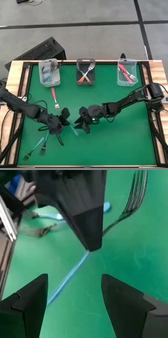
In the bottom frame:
The approach-axis offset between the TCP and the handle near (70, 276) is 10 centimetres.
